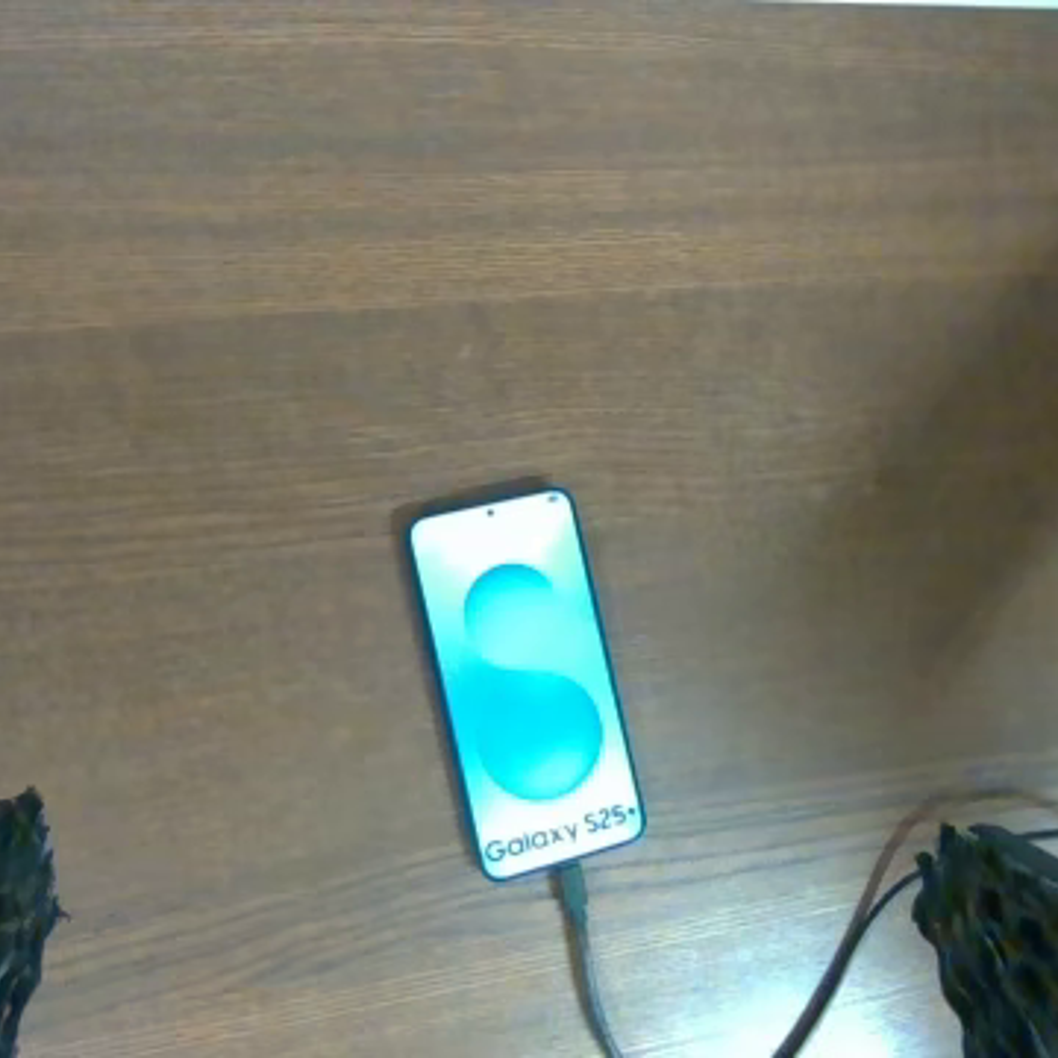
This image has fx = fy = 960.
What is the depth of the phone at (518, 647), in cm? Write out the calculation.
Real size ~ 15.6 cm
Edges: (487, 504), (566, 860)
Size in the image = sqrt((566 - 487)**2 + (860 - 504)**2) = 365 px
Depth = focal length * real size / size in the image = 960 * 15.6 / 365 = 41.0 cm
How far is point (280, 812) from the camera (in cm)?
39.2
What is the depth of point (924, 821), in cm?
45.9
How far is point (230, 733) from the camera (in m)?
0.391
